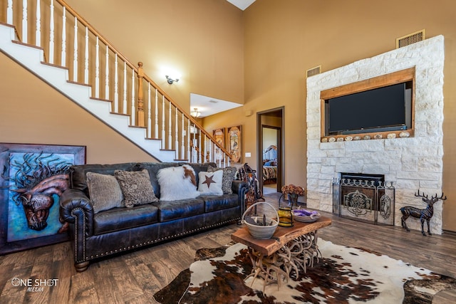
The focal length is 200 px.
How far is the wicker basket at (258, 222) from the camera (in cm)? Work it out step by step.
Edges: (261, 201), (261, 239)
True span ≈ 29.0 cm
Span in pixels = 239 − 201 = 38 px
Depth = focal length × true span ÷ span in pixels = 200 × 29.0 ÷ 38 = 152.6 cm
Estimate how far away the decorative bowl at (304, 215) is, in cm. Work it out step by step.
Edges: (292, 213), (319, 217)
True span ≈ 26.6 cm
Span in pixels = √((319 − 292)² + (217 − 213)²) = 27 px
Depth = focal length × true span ÷ span in pixels = 200 × 26.6 ÷ 27 = 197.0 cm
